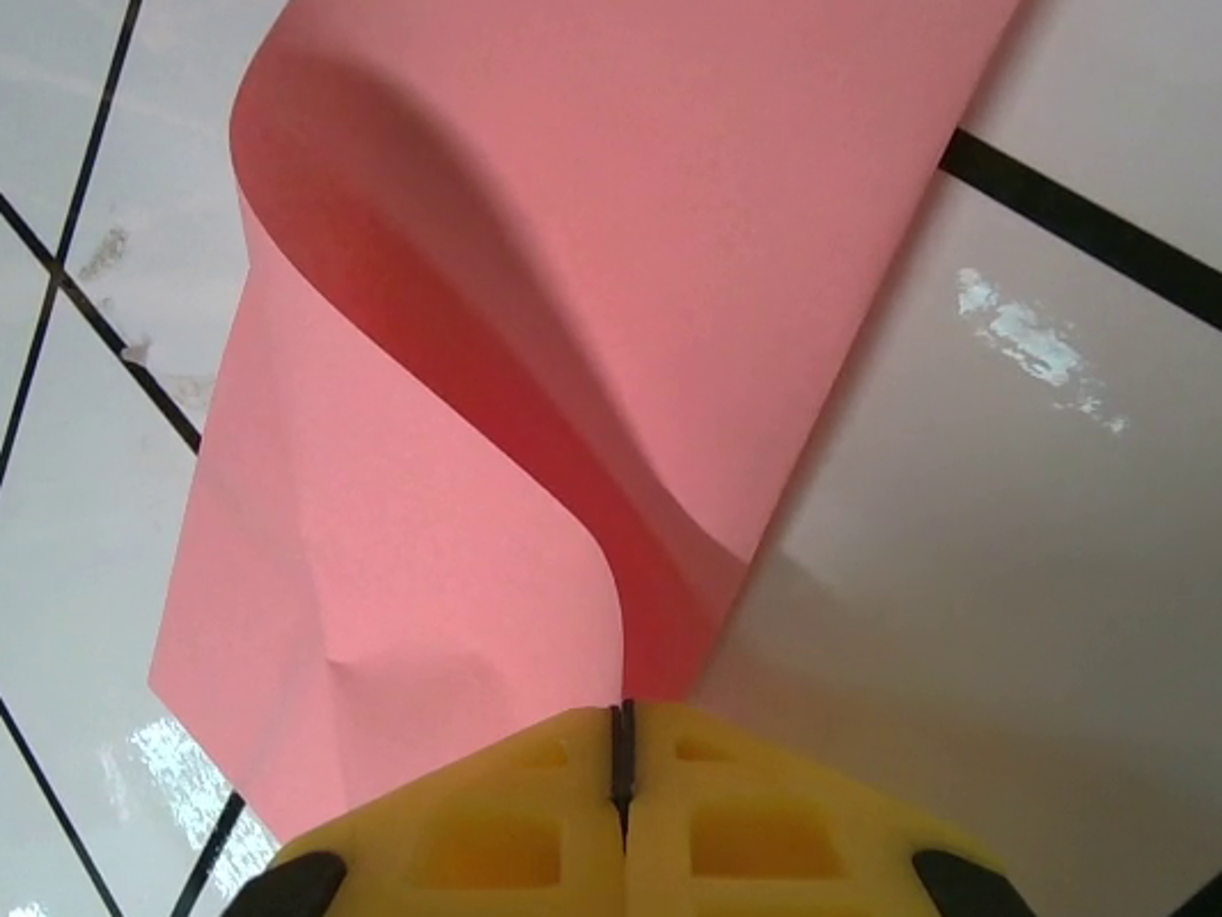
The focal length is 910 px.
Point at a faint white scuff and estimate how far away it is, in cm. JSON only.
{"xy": [1009, 324], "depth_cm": 8.5}
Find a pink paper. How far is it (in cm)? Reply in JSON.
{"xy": [592, 134], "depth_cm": 9.6}
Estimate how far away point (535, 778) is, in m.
0.075
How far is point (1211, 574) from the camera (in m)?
0.077
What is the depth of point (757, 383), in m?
0.091
